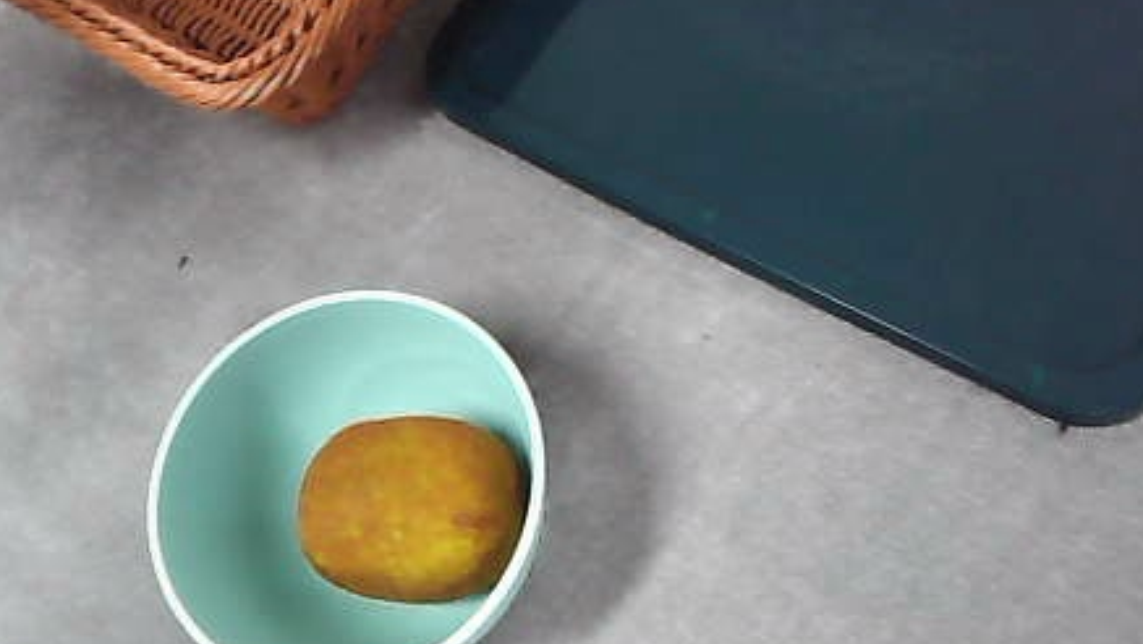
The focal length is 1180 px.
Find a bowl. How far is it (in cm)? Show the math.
Location: (349, 357)
Edge pixels: (150, 493), (542, 493)
Apparent span = 542 − 150 = 392 px
True span ≈ 11.9 cm
Distance from the camera = focal length × true span / apparent span = 1180 × 11.9 / 392 = 35.8 cm
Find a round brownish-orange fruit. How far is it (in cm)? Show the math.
Location: (414, 501)
Edge pixels: (299, 509), (521, 509)
Apparent span = 521 − 299 = 222 px
True span ≈ 6.7 cm
Distance from the camera = focal length × true span / apparent span = 1180 × 6.7 / 222 = 35.6 cm
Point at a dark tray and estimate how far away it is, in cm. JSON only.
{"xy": [924, 77], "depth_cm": 37.5}
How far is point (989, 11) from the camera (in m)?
0.376
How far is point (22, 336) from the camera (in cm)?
45.3
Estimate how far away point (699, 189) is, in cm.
38.5
